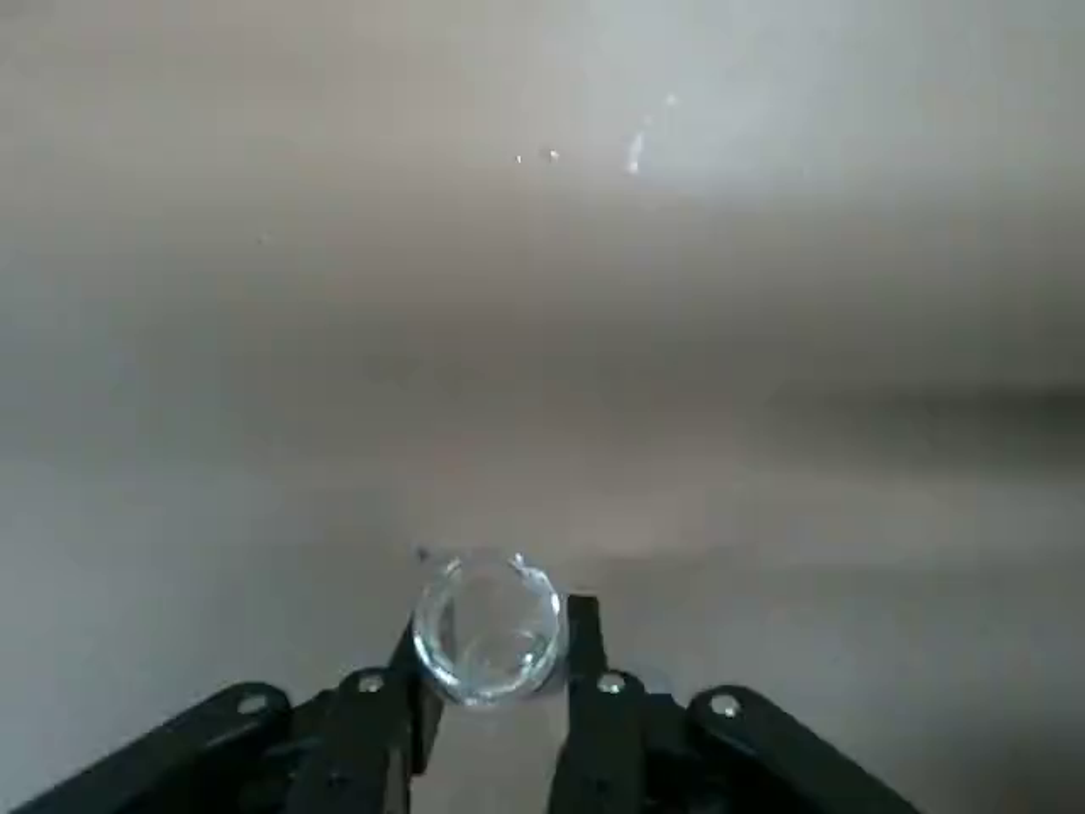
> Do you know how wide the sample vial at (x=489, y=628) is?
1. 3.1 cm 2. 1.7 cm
1
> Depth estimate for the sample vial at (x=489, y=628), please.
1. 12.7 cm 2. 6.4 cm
1
